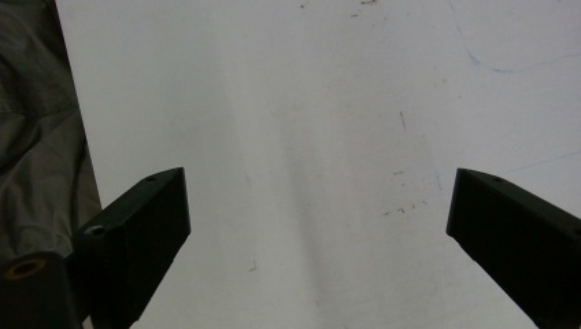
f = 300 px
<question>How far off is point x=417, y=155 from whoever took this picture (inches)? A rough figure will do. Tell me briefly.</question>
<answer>Point x=417, y=155 is at a depth of 9 in.</answer>
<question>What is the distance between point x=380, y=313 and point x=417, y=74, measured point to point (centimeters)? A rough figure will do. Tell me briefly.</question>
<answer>The direct distance between point x=380, y=313 and point x=417, y=74 works out to 18 cm.</answer>
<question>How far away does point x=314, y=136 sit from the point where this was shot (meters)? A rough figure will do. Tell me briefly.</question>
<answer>The camera is separated from point x=314, y=136 by 0.23 m.</answer>
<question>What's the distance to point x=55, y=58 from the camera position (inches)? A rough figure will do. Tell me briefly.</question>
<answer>The z-distance from the camera to point x=55, y=58 is 13 in.</answer>
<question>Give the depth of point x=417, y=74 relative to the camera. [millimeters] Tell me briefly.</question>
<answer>The distance from the camera to point x=417, y=74 is 227 mm.</answer>
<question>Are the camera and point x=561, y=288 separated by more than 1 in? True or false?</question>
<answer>true</answer>
